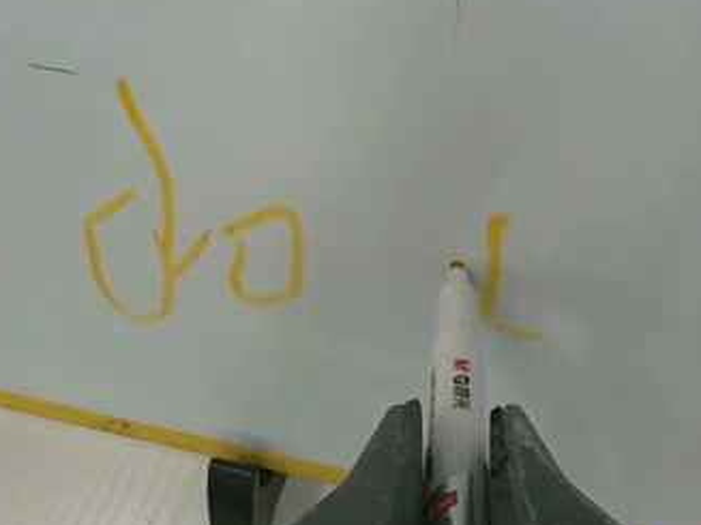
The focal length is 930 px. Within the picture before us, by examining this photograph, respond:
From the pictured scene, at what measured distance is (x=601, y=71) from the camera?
0.18 metres

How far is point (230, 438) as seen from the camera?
0.26 meters

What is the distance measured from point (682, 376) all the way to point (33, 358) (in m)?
0.18

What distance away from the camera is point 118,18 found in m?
0.21

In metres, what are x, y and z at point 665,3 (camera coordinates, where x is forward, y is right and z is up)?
(0.170, 0.059, 0.049)

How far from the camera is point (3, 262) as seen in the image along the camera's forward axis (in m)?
0.26

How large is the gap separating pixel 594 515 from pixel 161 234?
0.533 feet

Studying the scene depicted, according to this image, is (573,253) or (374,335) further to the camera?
(374,335)

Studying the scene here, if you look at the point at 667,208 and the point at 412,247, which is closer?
the point at 667,208

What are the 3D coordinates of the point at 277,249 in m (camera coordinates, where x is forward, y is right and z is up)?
(0.228, -0.017, 0.003)

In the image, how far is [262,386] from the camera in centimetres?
25.1

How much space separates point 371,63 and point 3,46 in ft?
0.28

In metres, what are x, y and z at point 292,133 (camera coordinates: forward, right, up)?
(0.210, -0.012, 0.028)

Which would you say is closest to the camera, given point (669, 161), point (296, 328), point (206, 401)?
point (669, 161)

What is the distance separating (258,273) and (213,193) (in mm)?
22

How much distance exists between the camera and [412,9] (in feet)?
0.61

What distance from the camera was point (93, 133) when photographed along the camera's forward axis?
226mm

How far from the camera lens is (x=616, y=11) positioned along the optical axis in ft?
0.57

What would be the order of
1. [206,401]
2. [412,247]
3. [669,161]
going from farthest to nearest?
1. [206,401]
2. [412,247]
3. [669,161]

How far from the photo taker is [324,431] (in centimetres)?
25.2

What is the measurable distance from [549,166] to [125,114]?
9.7 cm

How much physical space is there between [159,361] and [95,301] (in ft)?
0.07

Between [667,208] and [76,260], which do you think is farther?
[76,260]
